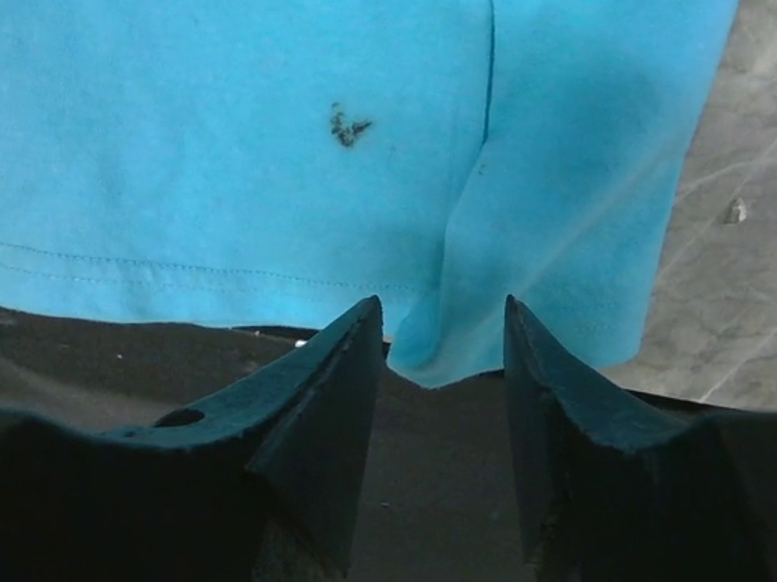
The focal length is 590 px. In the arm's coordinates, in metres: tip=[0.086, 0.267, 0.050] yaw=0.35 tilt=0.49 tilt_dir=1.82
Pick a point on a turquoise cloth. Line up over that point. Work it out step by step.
Turquoise cloth: at (279, 103)
Going straight down, the gripper lands at: (440, 274)
Error right in the picture ~ -0.044 m
Error up in the picture ~ 0.048 m
Picture right, in the arm's axes = (cos(yaw), sin(yaw)) = (cos(0.35), sin(0.35)) = (0.939, 0.343)
Picture up, in the arm's axes = (-sin(yaw), cos(yaw)) = (-0.343, 0.939)
Move = error right * picture right + error up * picture up = -0.044 * (0.939, 0.343) + 0.048 * (-0.343, 0.939) = (-0.058, 0.030) m
Goal = tip + move = (0.086, 0.267) + (-0.058, 0.030) = (0.028, 0.297) m
Length of the move = sqrt((-0.058)**2 + 0.030**2) = 0.065 m
Lined up before moving (within 0.02 m)? 0.065 >= 0.02, so no
